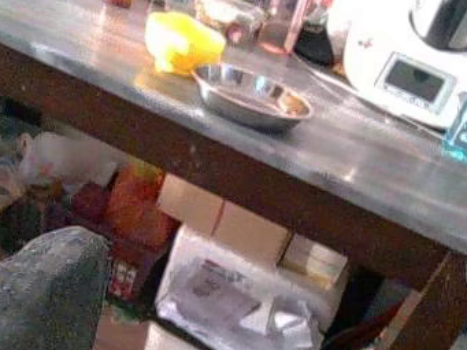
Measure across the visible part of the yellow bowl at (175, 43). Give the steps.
Physical span ≈ 10.3 cm
Edge pixels: (147, 43), (225, 43)
Span in the image = 225 − 147 = 78 px
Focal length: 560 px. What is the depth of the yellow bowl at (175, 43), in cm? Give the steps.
Distance from the camera = focal length × physical span ÷ span in the image = 560 × 10.3 ÷ 78 = 73.9 cm
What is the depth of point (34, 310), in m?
0.072
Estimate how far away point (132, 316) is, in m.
1.389
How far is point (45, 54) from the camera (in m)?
0.661
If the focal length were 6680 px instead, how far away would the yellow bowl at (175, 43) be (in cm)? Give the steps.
Distance from the camera = focal length × physical span ÷ span in the image = 6680 × 10.3 ÷ 78 = 882.1 cm
